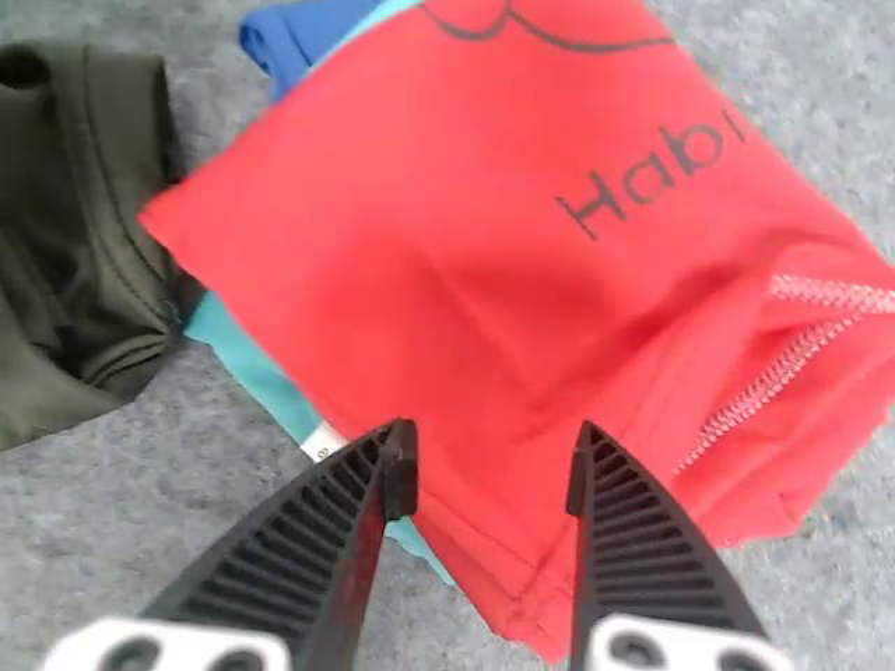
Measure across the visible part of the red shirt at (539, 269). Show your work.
Real size ≈ 17.8 cm
Edges: (345, 43), (769, 536)
Size in the image = √((769 − 345)² + (536 − 43)²) = 650 px
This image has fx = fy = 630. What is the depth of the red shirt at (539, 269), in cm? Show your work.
Distance from the camera = focal length × real size ÷ size in the image = 630 × 17.8 ÷ 650 = 17.3 cm
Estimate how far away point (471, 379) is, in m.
0.17
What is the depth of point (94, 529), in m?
0.20
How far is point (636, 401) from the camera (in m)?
0.17
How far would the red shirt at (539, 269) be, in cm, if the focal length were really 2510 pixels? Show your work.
Distance from the camera = focal length × real size ÷ size in the image = 2510 × 17.8 ÷ 650 = 68.7 cm
